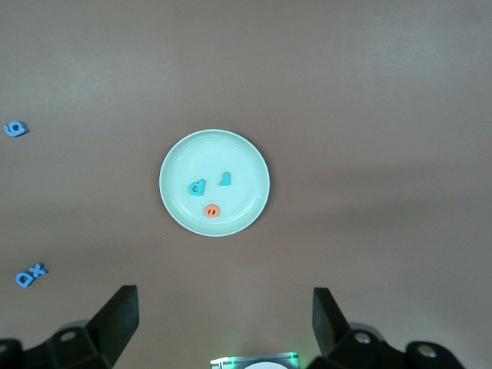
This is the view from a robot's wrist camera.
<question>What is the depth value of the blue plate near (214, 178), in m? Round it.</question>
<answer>0.56m</answer>
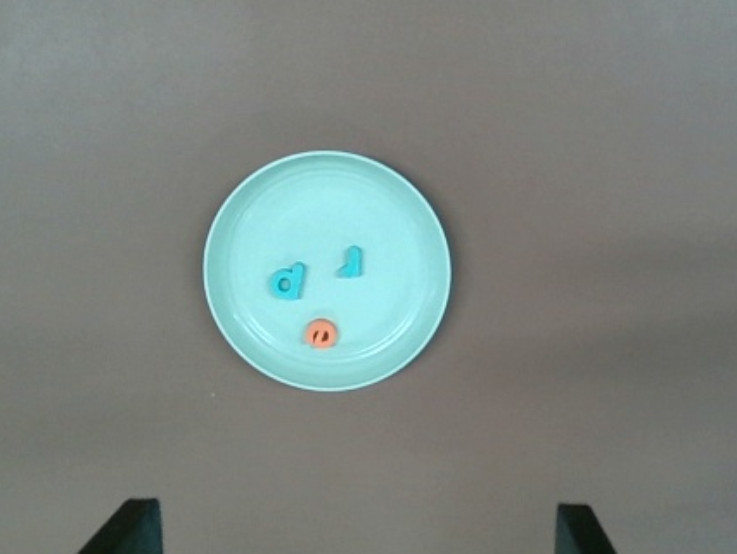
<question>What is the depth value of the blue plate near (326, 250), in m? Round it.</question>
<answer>0.56m</answer>
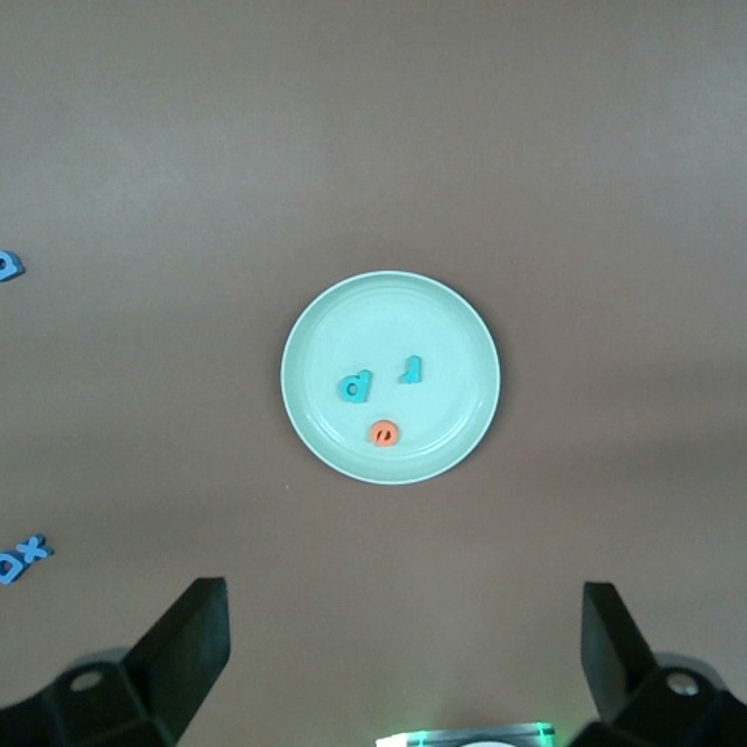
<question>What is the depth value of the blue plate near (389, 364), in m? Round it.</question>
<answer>0.57m</answer>
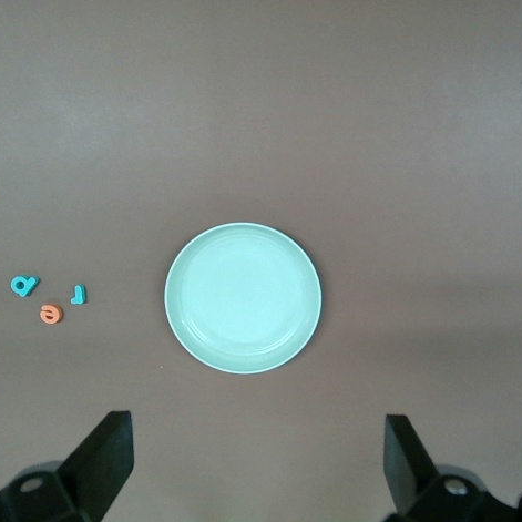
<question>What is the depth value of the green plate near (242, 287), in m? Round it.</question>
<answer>0.56m</answer>
